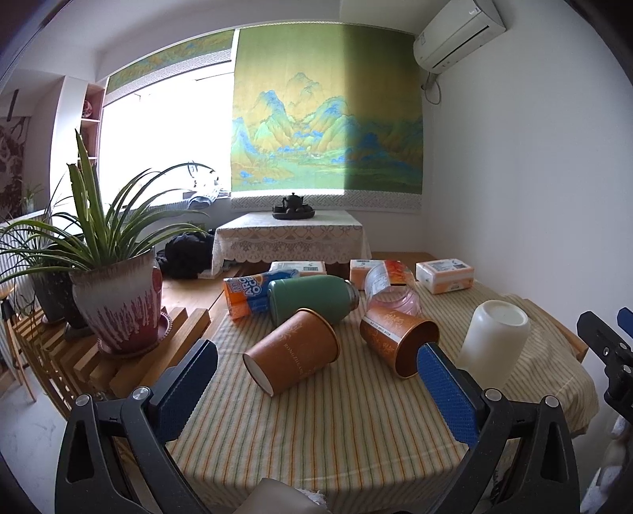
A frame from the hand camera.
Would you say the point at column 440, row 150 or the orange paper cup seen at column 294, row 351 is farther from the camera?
the point at column 440, row 150

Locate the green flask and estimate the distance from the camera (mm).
column 311, row 297, 321 mm

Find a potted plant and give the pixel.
column 115, row 292

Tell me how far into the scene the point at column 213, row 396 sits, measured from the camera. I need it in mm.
216 mm

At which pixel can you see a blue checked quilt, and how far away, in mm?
No blue checked quilt in view, so I can't say.

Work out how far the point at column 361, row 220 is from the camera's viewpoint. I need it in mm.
1793 mm

